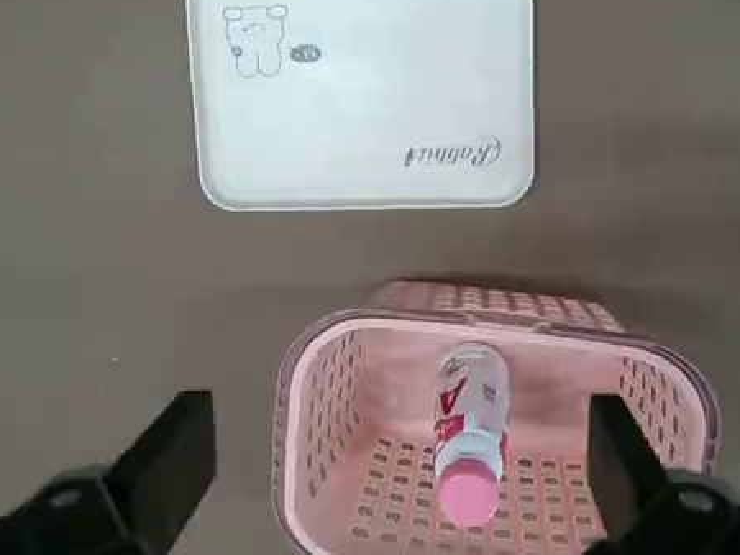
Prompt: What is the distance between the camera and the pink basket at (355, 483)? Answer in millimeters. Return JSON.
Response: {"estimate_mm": 540}

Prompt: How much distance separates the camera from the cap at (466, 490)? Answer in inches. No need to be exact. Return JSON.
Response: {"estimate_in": 16}

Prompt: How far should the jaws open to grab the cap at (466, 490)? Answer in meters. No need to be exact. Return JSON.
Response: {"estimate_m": 0.04}

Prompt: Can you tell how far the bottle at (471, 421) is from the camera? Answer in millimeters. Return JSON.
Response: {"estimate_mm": 450}

